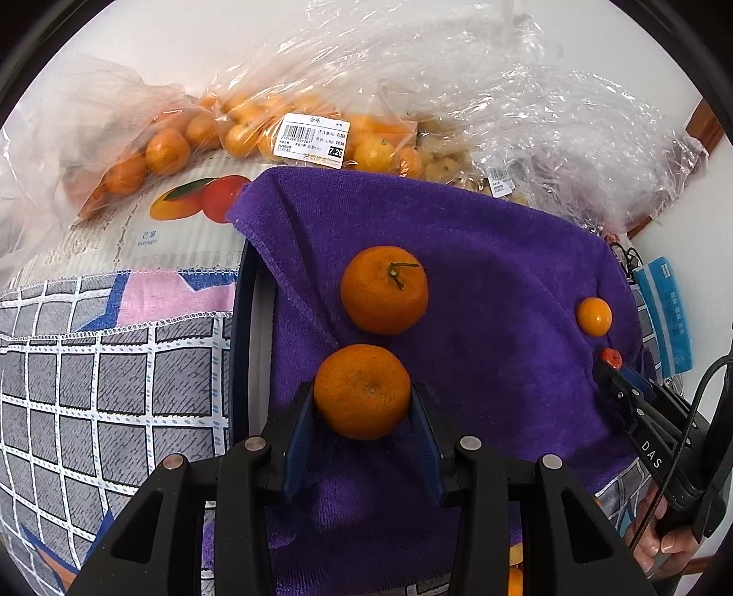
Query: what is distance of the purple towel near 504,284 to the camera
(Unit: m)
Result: approximately 0.179m
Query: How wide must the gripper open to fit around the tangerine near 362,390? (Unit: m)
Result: approximately 0.038m
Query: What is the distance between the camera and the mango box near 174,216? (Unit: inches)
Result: approximately 6.0in
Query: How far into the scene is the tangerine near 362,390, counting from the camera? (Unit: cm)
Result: approximately 10.1cm
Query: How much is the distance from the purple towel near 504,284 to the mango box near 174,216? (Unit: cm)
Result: approximately 23.4cm
